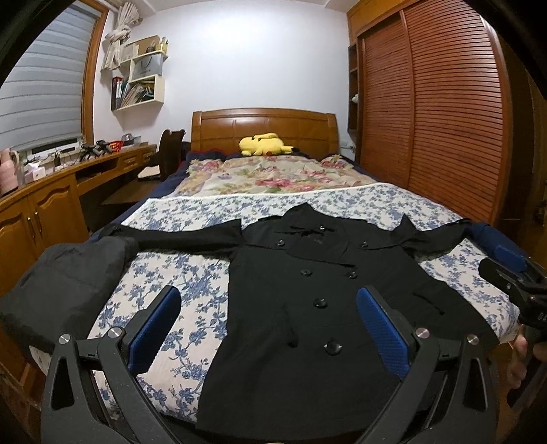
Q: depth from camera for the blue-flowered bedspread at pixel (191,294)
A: roughly 0.37 m
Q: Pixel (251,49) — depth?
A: roughly 1.48 m
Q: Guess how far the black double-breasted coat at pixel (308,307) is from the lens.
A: roughly 0.34 m
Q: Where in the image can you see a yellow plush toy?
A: (265,143)
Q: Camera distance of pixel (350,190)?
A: roughly 0.96 m
